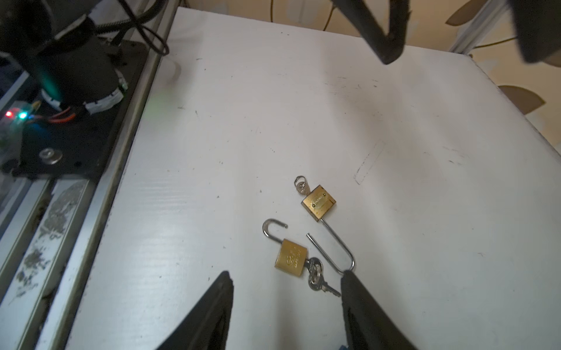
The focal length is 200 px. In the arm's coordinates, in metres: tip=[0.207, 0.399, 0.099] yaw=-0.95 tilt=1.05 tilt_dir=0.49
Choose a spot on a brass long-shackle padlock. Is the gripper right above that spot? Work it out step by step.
Brass long-shackle padlock: pixel (318, 202)
Going straight down, the gripper lands at: (262, 291)
Gap right in the image ≈ 0.053 m
Gap up in the image ≈ 0.078 m
Image right, in the arm's axes = (cos(yaw), sin(yaw)) = (cos(-0.95), sin(-0.95)) = (0.582, -0.813)
Image up, in the arm's axes = (-sin(yaw), cos(yaw)) = (0.813, 0.582)
Move = gap right * image right + gap up * image up = 0.053 * (0.582, -0.813) + 0.078 * (0.813, 0.582) = (0.094, 0.002) m
Goal = tip + move = (0.207, 0.399) + (0.094, 0.002) = (0.301, 0.401) m
Length of the move = sqrt(0.094^2 + 0.002^2) = 0.094 m
Lined up (within 0.02 m)? 0.094 >= 0.02, so no
